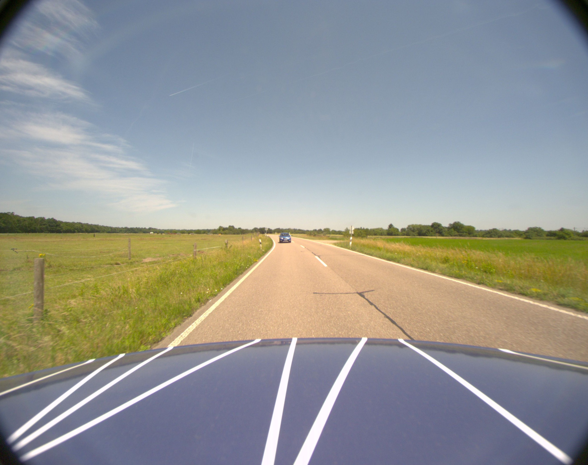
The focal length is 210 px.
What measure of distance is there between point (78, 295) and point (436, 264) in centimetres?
1440

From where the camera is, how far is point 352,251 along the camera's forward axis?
1687 centimetres

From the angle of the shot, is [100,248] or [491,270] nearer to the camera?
[491,270]

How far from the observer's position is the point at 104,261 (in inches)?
548

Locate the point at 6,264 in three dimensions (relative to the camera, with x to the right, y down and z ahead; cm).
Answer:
(-1729, 179, 1238)

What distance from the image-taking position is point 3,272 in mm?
10701

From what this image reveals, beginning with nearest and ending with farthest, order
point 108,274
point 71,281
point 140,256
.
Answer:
point 71,281 → point 108,274 → point 140,256

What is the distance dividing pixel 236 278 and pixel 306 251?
402 inches

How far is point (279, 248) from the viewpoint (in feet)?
72.4

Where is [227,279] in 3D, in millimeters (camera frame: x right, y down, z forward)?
(-2246, 1500, 6895)

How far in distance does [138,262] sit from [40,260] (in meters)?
5.50

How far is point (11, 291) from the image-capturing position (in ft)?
24.1

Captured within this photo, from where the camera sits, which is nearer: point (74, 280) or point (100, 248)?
point (74, 280)

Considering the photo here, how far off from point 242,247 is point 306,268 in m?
10.4

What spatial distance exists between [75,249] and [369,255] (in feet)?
97.9

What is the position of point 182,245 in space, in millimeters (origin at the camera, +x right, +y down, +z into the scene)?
(-16002, 1505, 29267)

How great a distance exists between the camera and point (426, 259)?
10.9 metres

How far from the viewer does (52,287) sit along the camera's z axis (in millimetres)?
7958

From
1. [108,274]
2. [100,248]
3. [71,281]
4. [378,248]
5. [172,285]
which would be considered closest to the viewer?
[172,285]

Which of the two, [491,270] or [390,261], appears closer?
[491,270]

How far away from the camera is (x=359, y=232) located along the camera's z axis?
77121 mm

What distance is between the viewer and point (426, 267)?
8.35 m

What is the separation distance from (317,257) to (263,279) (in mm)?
6357
